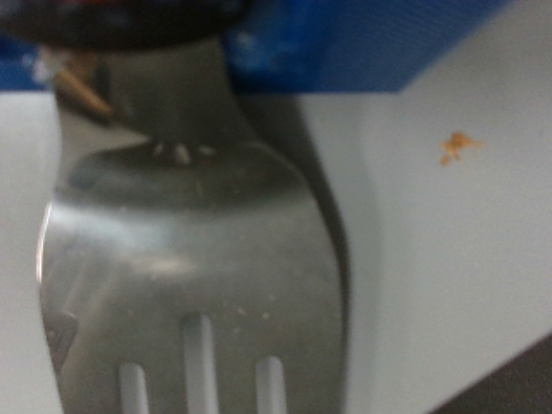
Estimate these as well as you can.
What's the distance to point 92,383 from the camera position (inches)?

It's about 3.2 inches away.

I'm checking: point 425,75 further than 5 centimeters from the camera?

yes

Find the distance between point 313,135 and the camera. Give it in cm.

The depth is 7.6 centimeters.

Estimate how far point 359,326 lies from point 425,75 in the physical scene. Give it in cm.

The distance is about 4.1 centimeters.

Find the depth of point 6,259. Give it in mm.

76 millimeters from the camera.

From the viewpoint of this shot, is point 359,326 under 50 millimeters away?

no

